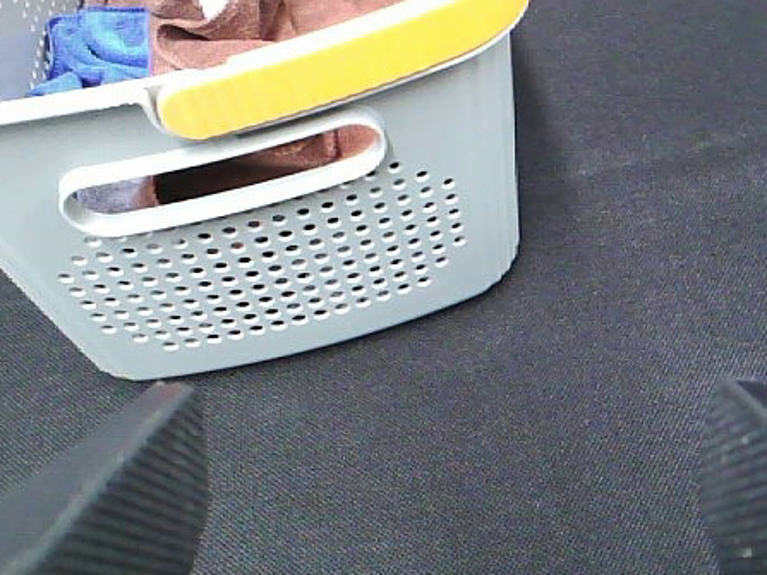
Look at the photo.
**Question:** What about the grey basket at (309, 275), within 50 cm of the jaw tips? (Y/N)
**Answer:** Y.

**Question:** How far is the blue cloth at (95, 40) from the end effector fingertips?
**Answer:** 43.5 cm.

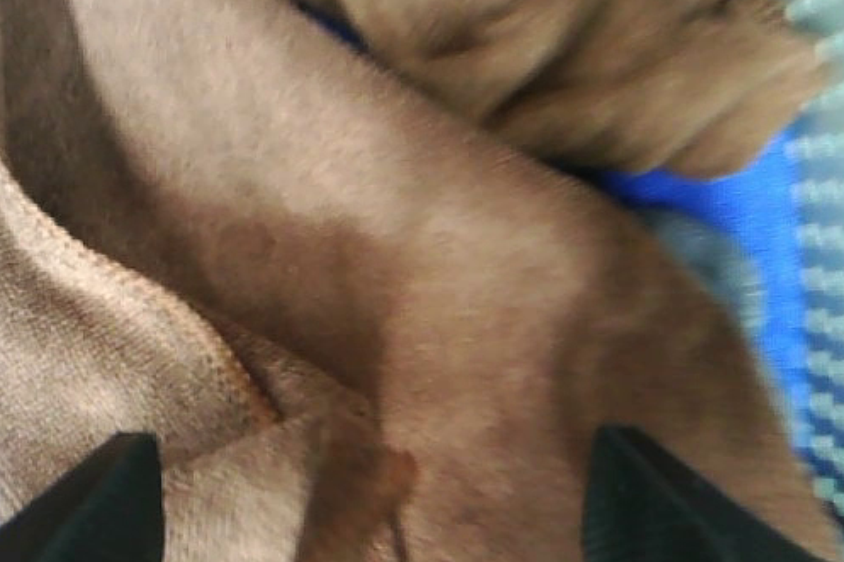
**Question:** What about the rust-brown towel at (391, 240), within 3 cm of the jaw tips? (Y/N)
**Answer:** N.

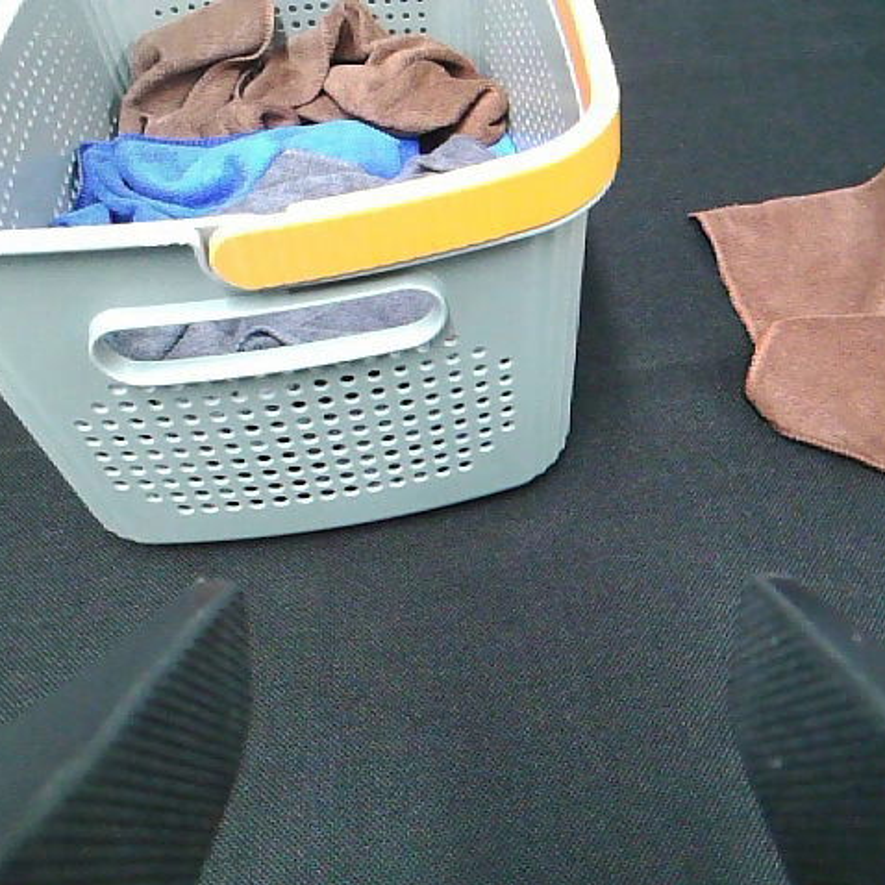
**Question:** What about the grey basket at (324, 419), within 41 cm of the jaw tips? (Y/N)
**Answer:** Y.

